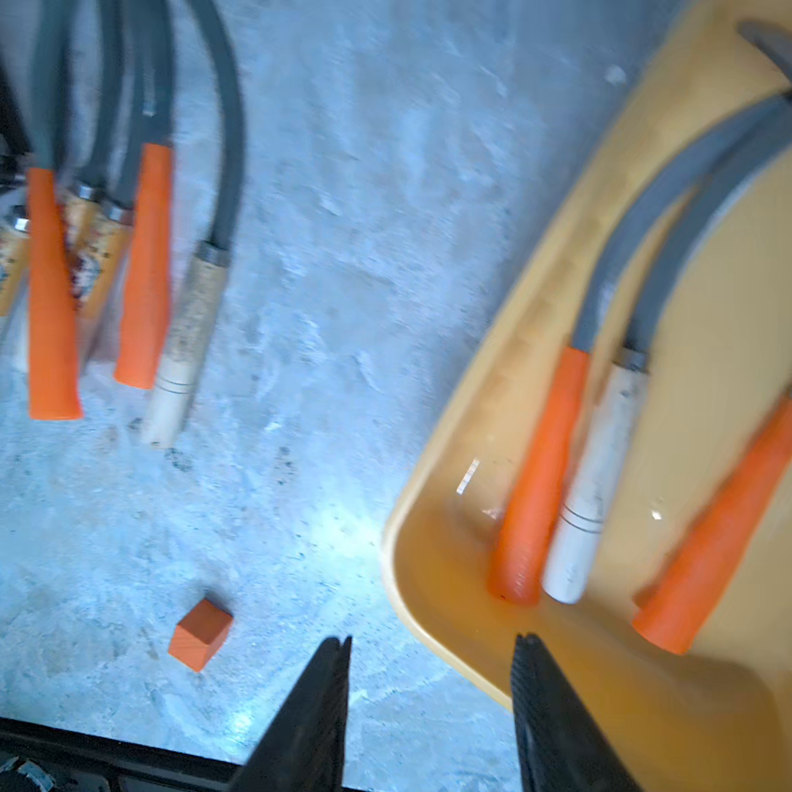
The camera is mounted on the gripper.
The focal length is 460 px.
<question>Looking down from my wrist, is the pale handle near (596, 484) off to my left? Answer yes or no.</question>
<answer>No</answer>
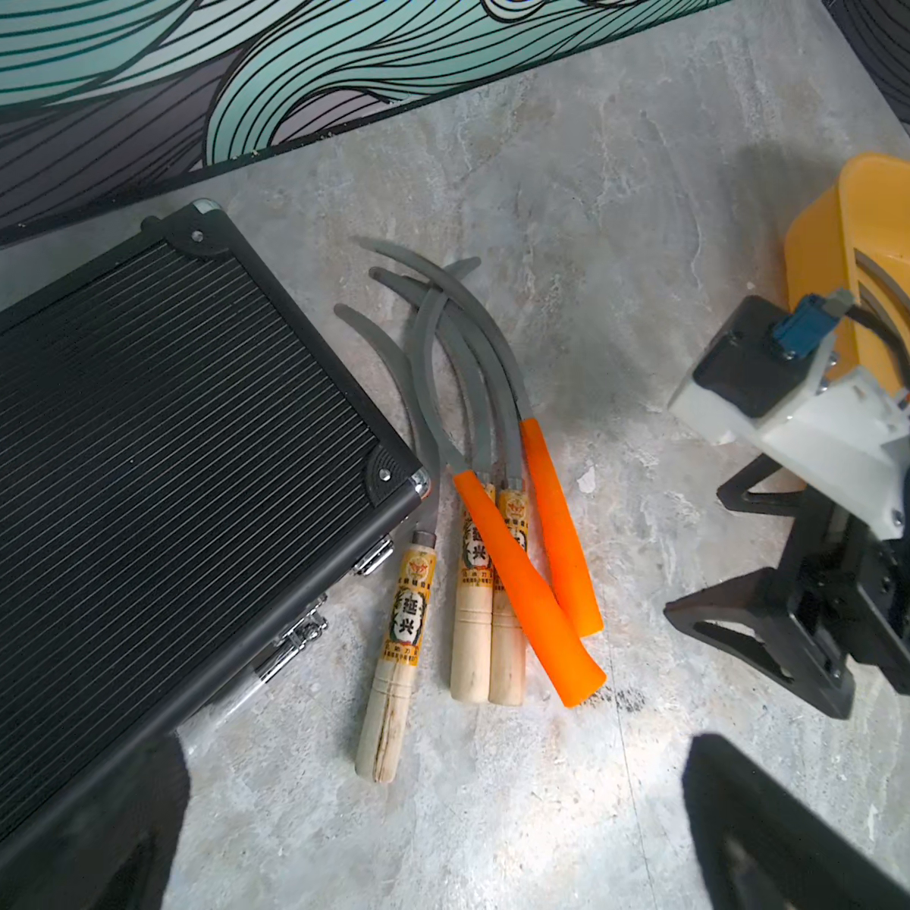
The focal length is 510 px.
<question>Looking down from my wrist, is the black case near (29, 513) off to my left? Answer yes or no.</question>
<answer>Yes</answer>
